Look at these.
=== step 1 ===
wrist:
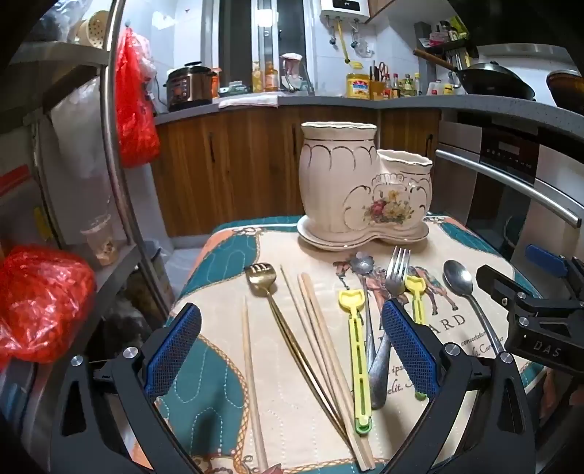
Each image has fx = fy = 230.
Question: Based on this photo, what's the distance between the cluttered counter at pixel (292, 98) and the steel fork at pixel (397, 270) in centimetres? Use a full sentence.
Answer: As the crow flies, the cluttered counter at pixel (292, 98) to the steel fork at pixel (397, 270) is 93.9 cm.

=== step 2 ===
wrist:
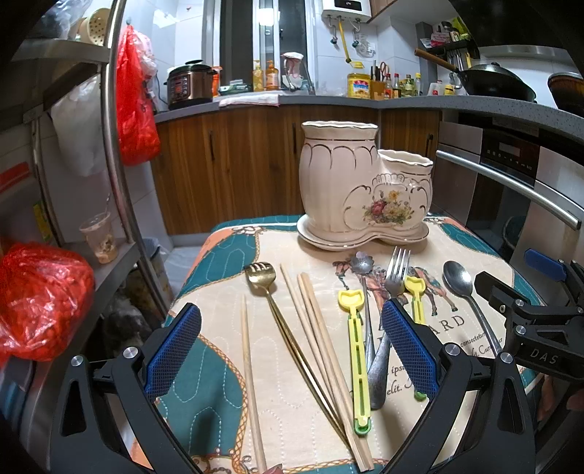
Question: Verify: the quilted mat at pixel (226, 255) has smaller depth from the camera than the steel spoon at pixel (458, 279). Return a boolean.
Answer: False

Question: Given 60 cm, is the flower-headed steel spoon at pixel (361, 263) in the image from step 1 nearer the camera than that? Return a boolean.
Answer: True

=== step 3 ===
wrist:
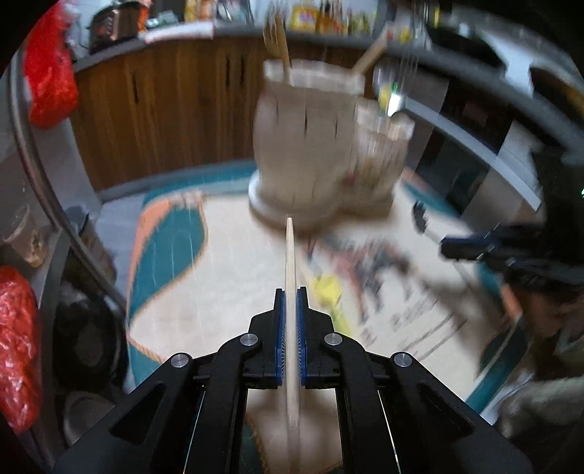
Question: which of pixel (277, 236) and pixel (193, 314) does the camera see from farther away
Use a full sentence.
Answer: Comparing pixel (277, 236) with pixel (193, 314), the object at greater depth is pixel (277, 236).

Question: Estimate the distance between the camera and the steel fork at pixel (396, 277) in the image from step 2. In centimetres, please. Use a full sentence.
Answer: Looking through the camera, the steel fork at pixel (396, 277) in the image from step 2 is about 22.4 cm away.

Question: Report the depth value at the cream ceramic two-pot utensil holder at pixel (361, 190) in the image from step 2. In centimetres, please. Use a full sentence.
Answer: The range from the camera to the cream ceramic two-pot utensil holder at pixel (361, 190) in the image from step 2 is 21.7 cm.

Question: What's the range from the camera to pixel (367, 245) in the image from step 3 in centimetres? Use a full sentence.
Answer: Seen from the camera, pixel (367, 245) in the image from step 3 lies at a depth of 23.4 cm.

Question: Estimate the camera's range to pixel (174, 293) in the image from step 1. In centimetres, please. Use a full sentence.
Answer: The depth of pixel (174, 293) in the image from step 1 is 93.6 cm.

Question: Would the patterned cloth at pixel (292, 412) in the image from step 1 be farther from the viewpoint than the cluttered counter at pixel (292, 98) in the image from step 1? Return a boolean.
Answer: False

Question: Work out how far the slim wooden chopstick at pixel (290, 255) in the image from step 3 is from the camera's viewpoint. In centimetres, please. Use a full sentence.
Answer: Seen from the camera, the slim wooden chopstick at pixel (290, 255) in the image from step 3 lies at a depth of 14.5 cm.

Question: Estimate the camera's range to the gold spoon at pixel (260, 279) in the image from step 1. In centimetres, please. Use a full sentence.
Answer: The picture puts the gold spoon at pixel (260, 279) in the image from step 1 at a depth of 21.7 cm.

